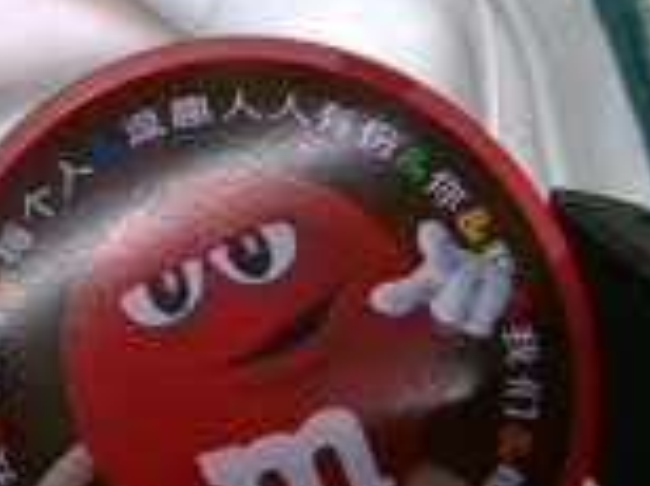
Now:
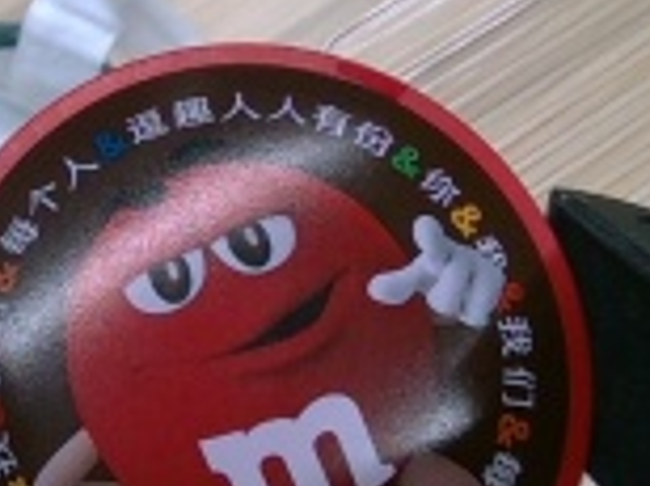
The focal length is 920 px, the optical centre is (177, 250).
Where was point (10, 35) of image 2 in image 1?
out of view
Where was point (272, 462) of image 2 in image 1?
moved
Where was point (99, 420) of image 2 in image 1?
moved
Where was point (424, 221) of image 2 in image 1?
moved
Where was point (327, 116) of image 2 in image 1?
moved
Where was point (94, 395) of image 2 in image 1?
moved
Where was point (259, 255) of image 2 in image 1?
moved
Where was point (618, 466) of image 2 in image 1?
on the gripper
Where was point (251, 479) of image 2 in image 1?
moved
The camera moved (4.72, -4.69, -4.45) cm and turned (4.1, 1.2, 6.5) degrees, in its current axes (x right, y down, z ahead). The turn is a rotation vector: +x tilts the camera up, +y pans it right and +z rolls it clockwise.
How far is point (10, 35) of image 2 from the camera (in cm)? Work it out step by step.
Match in image 1: out of view, so can't triangulate
Depth by eye ≈ 23.9 cm
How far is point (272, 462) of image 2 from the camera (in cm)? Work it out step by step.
Match in image 1: it moved, so can't triangulate
Depth by eye ≈ 7.4 cm
